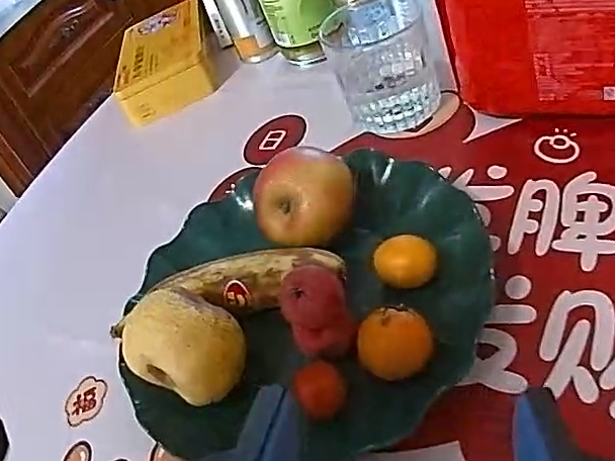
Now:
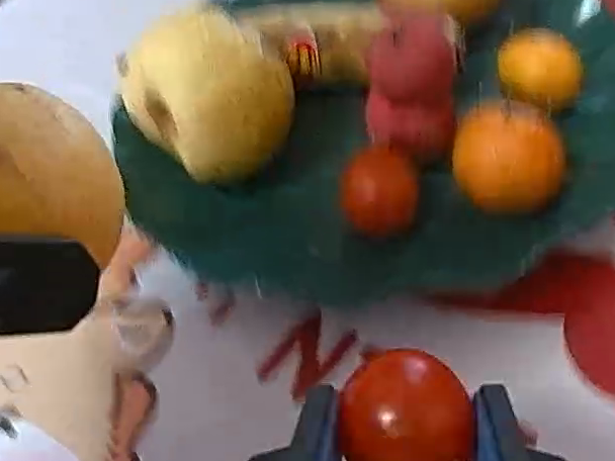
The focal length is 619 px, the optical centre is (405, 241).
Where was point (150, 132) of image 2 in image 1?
[152, 382]
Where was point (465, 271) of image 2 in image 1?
[384, 431]
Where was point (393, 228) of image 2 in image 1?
[335, 411]
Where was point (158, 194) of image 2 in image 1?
[171, 423]
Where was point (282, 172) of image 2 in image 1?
[252, 384]
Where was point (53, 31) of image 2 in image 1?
[33, 288]
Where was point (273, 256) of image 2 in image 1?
hidden
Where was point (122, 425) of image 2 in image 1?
out of view
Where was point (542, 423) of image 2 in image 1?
out of view
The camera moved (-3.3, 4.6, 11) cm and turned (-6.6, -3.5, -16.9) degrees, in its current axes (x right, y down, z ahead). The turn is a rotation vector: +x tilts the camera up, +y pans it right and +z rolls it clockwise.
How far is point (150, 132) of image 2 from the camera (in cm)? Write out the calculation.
Match in image 1: (152, 382)
Lens distortion: too large to triangulate
Depth ≈ 23.9 cm
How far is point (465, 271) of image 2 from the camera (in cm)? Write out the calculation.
Match in image 1: (384, 431)
Lens distortion: too large to triangulate
Depth ≈ 19.3 cm
